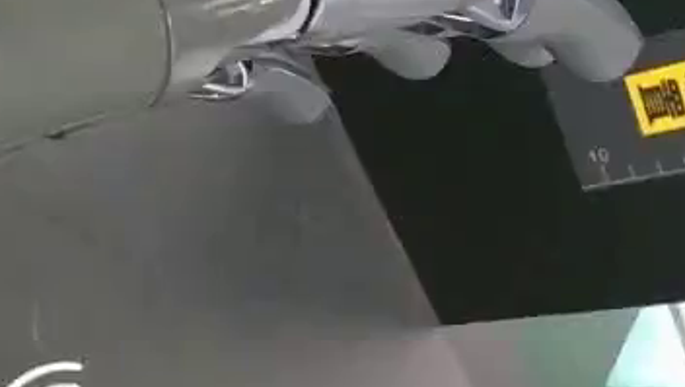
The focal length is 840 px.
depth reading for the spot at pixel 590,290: 27.9 cm
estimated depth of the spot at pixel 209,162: 26.4 cm
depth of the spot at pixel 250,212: 27.3 cm
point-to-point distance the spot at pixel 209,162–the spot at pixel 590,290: 13.3 cm
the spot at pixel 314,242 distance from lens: 29.3 cm
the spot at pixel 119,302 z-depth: 23.1 cm
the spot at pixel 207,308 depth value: 25.3 cm
